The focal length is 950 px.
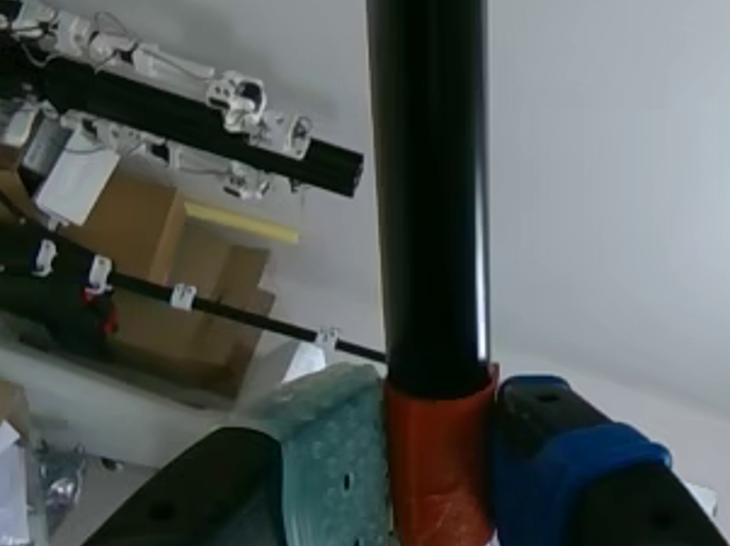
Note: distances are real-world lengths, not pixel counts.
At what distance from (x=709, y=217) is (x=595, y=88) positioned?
385 mm

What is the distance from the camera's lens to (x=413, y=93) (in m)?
0.104

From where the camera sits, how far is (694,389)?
2.389 metres

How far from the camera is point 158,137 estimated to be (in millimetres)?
1876

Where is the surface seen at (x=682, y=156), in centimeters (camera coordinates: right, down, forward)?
(56.0, -20.8, 164.3)

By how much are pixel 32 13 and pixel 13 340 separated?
85.6 cm

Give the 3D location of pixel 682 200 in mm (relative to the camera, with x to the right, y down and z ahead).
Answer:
(596, -140, 1743)

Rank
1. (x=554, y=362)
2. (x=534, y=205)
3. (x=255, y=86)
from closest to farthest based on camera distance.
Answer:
(x=255, y=86), (x=534, y=205), (x=554, y=362)

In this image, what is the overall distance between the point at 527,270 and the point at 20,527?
1.183 metres

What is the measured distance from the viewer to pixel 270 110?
67.66 inches

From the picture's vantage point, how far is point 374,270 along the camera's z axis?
7.716ft

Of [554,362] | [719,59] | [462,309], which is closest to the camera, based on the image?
[462,309]

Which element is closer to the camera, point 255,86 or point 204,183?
point 255,86

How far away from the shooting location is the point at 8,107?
191.3cm

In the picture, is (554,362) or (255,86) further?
(554,362)

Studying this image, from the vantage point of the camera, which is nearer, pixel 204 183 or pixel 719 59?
pixel 719 59

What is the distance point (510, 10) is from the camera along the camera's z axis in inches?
59.00

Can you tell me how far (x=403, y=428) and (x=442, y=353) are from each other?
0.011m

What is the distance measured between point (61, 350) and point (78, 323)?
136mm

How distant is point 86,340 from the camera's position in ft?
7.653

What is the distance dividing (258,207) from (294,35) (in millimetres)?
634

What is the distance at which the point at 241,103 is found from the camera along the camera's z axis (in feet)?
5.536

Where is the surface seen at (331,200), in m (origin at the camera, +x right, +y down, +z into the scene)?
(-0.066, -0.153, 2.119)
